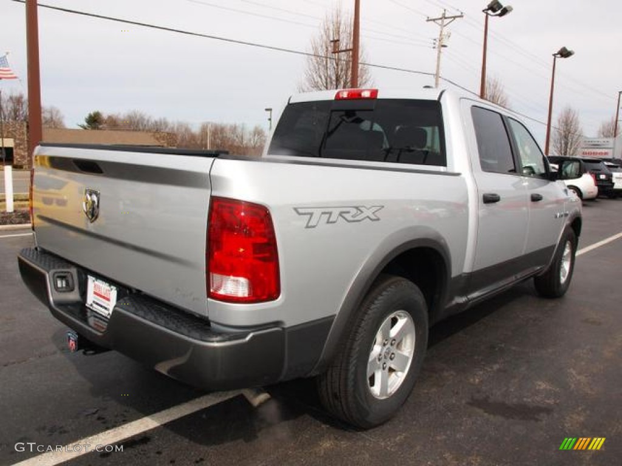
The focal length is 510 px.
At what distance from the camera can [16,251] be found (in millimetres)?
7215

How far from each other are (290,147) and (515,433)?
8.54 ft

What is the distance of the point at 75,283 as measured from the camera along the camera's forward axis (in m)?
2.78

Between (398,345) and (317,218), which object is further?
(398,345)

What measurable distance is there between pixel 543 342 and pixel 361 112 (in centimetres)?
242

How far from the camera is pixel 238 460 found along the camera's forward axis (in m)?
2.46

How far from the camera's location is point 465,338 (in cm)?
424

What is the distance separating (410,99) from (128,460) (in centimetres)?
284

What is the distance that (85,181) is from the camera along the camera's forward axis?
8.59 feet

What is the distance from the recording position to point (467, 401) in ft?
10.2

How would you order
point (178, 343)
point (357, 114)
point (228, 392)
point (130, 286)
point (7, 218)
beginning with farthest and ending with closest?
point (7, 218), point (357, 114), point (228, 392), point (130, 286), point (178, 343)

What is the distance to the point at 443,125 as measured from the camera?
3387 millimetres

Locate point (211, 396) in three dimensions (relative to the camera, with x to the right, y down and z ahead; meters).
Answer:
(-0.61, 1.00, 3.10)

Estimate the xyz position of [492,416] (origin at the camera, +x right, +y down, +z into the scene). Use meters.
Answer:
(1.05, 1.06, 2.93)

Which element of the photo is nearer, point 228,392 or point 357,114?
point 228,392

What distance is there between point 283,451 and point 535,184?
3.07 m

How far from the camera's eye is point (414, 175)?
9.18ft

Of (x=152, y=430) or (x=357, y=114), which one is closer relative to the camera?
(x=152, y=430)

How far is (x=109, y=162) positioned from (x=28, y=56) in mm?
10608

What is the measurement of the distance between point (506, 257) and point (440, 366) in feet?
3.19

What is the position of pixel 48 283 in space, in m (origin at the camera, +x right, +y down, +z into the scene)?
(-1.43, 0.27, 2.77)

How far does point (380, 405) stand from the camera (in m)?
2.73

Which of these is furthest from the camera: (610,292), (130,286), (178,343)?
(610,292)
